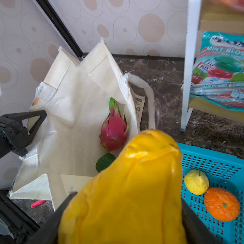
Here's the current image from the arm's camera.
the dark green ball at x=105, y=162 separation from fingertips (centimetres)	32.0
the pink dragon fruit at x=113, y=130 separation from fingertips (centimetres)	32.4
